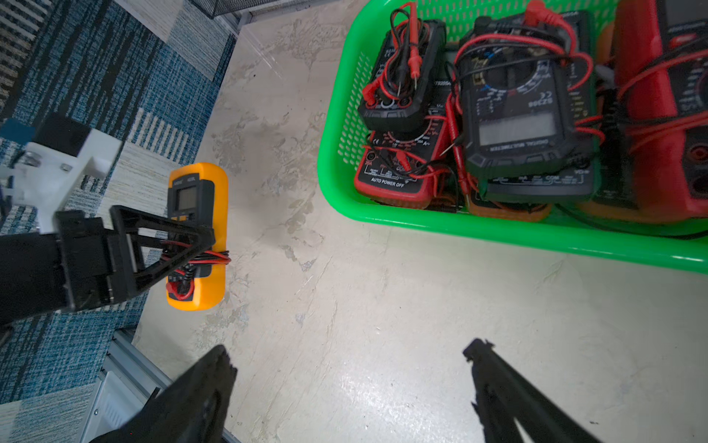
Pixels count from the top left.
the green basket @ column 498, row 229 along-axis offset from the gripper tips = 109 millimetres
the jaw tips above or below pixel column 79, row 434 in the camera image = above
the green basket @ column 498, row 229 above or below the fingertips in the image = above
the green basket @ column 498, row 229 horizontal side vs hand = right
